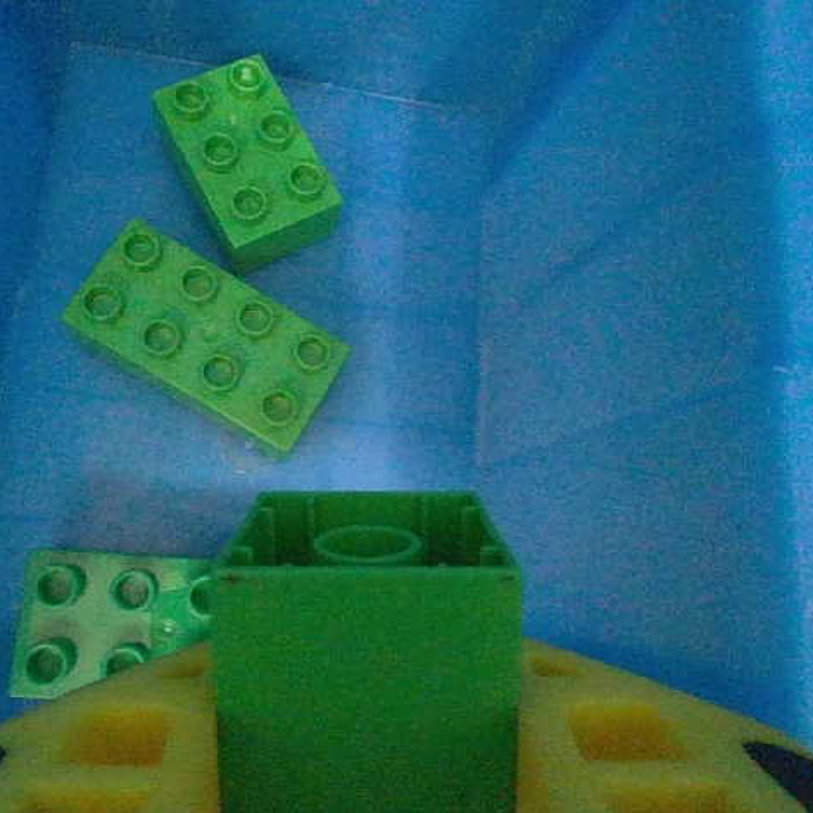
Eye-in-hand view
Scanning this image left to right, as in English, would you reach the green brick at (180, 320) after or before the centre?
before

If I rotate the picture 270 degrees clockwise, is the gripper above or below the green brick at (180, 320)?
above

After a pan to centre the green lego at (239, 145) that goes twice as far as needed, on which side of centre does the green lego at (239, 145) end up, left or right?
right

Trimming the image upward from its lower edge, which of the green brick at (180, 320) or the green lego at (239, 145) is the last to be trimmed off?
the green lego

